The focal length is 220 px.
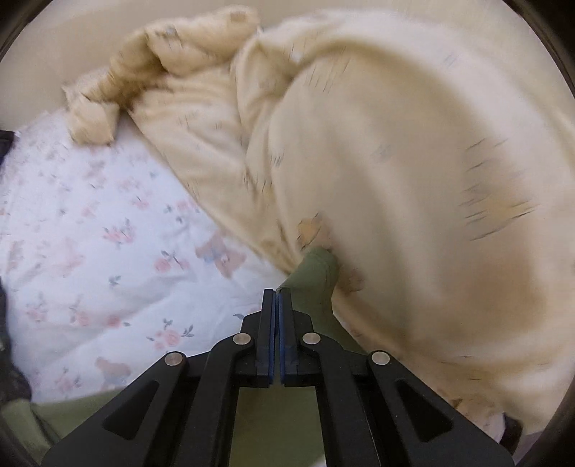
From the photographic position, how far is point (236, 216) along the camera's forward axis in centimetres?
29.0

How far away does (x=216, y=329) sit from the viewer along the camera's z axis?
0.736 ft

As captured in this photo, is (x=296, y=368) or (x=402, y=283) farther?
(x=402, y=283)

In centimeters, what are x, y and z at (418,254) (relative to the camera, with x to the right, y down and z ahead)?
(7.7, 0.8, 10.5)

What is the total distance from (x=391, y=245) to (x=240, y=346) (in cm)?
10.0

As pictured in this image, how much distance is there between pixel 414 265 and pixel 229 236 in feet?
0.77

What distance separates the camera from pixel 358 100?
11.8cm

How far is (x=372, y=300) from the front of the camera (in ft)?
0.49

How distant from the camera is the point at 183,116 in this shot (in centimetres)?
33.1

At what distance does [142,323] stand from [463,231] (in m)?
0.30

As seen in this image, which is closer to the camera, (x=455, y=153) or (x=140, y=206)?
(x=455, y=153)

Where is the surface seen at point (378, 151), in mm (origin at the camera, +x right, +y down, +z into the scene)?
(59, -52, 114)

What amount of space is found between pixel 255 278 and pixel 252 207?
8.9 cm

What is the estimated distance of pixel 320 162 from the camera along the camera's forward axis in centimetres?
15.4

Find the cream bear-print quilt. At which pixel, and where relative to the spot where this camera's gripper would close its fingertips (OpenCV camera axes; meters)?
(413,180), offset (0.072, -0.068, -0.029)

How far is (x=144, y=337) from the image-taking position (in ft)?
0.66

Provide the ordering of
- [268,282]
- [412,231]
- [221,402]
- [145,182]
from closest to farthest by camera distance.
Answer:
1. [221,402]
2. [412,231]
3. [268,282]
4. [145,182]

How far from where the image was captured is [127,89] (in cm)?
36.9
